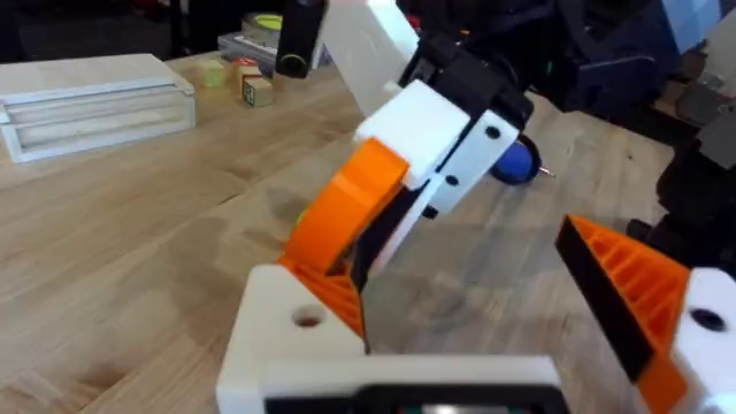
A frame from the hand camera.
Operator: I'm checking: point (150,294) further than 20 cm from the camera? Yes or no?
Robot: Yes
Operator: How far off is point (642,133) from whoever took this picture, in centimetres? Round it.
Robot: 151 cm
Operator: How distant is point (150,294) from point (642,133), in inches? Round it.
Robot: 67 in
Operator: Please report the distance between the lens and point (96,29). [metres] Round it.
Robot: 2.94 m
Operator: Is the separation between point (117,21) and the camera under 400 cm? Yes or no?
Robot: Yes
